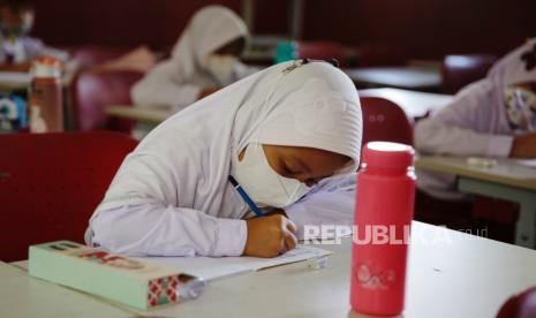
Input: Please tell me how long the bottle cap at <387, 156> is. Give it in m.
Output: 0.06 meters
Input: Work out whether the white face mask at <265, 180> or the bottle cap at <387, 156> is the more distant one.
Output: The white face mask
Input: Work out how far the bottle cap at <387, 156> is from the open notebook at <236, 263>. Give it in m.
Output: 0.33 meters
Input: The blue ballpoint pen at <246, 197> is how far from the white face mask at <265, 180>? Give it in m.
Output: 0.06 meters
